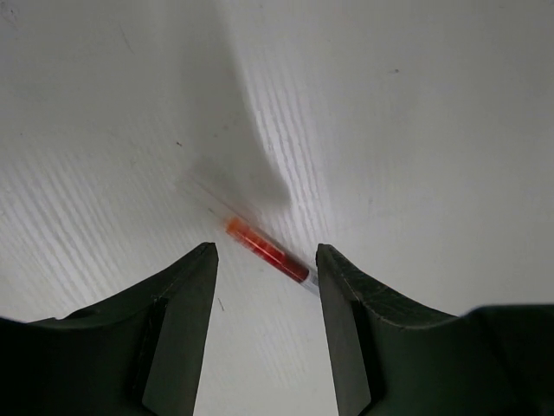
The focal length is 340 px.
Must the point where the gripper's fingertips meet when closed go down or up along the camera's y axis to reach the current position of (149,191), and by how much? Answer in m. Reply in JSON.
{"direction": "up", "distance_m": 0.026}

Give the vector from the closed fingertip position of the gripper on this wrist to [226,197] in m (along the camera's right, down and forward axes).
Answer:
(-0.019, -0.024, 0.010)

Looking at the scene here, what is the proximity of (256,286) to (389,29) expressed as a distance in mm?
140

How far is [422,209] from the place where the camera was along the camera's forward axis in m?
0.192

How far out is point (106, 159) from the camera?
5.49 inches

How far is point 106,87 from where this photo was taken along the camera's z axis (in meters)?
0.129

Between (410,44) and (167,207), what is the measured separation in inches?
5.20

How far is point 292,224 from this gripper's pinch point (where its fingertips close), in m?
0.030

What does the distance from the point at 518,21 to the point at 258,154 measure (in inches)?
5.43

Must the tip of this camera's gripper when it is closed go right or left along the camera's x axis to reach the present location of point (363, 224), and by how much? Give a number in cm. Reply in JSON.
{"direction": "right", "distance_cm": 5.2}

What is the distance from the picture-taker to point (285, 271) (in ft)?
0.604

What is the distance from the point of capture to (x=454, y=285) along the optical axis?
0.227 meters

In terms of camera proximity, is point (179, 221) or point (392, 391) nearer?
point (392, 391)

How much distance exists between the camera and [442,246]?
0.685 ft

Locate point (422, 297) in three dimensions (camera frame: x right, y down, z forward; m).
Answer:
(0.096, 0.056, 0.225)

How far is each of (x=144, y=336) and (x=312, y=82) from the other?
12.0 centimetres

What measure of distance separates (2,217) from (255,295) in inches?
4.78

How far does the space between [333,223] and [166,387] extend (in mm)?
119

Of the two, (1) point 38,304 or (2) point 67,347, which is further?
(1) point 38,304

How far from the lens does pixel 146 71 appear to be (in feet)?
0.425

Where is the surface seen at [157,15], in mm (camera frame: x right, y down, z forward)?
(-45, -72, 123)

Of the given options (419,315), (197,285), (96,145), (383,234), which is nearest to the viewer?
(419,315)

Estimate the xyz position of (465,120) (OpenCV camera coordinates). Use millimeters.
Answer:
(96, -48, 174)

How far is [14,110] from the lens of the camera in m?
0.124

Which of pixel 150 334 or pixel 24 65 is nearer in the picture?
pixel 150 334

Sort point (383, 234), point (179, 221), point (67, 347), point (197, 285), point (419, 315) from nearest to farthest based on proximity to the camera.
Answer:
point (67, 347) < point (419, 315) < point (197, 285) < point (179, 221) < point (383, 234)

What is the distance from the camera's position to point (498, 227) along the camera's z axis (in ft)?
0.703
